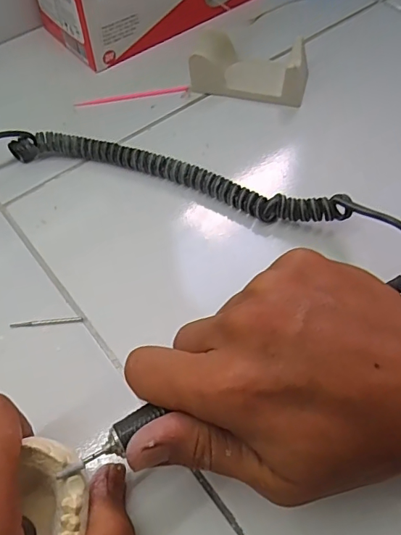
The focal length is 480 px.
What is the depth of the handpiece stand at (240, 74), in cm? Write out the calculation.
Edges: (188, 63), (308, 73)
Real size ~ 9.7 cm
Size in the image = sqrt((308 - 188)**2 + (73 - 63)**2) = 120 px
Distance = focal length * real size / size in the image = 480 * 9.7 / 120 = 38.8 cm
